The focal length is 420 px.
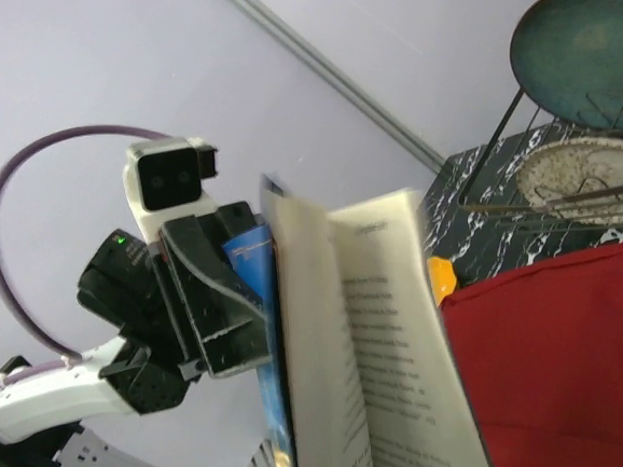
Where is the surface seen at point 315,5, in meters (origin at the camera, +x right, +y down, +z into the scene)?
(0.007, -0.427, 0.790)

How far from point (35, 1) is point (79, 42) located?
0.258ft

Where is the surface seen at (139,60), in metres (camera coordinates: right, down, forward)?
(-0.298, -0.299, 0.732)

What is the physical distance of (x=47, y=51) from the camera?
684 millimetres

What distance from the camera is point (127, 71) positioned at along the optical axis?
730 mm

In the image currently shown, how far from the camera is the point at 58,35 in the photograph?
0.683 meters

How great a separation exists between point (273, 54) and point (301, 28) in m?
0.073

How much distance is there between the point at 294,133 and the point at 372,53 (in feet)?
0.729

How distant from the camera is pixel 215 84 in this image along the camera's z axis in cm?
78.2

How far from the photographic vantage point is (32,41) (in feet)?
2.216

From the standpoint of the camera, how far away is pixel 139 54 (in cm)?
73.0

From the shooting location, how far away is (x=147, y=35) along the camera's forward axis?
72.5 centimetres

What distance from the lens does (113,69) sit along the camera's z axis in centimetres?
72.2

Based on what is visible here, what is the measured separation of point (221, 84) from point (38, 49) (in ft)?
0.959

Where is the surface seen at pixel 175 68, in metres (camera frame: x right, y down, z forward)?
(-0.243, -0.294, 0.753)

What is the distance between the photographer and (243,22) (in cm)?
76.5
